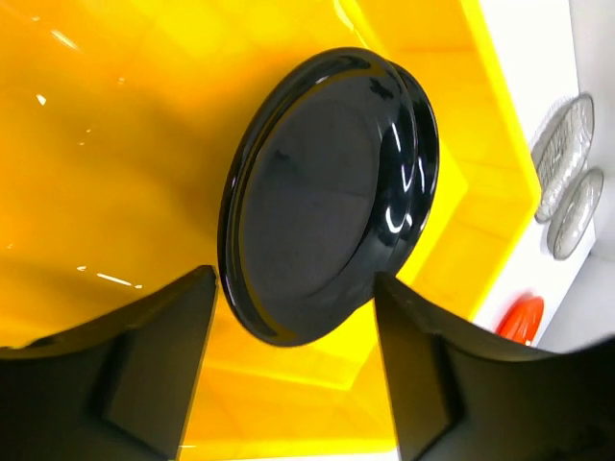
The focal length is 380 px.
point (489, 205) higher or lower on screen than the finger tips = Higher
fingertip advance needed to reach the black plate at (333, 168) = 6.3 cm
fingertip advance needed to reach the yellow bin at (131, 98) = 5.5 cm
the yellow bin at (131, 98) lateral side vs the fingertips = Left
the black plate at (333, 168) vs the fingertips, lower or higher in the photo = Higher
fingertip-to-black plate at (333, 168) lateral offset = Right: 1.9 cm
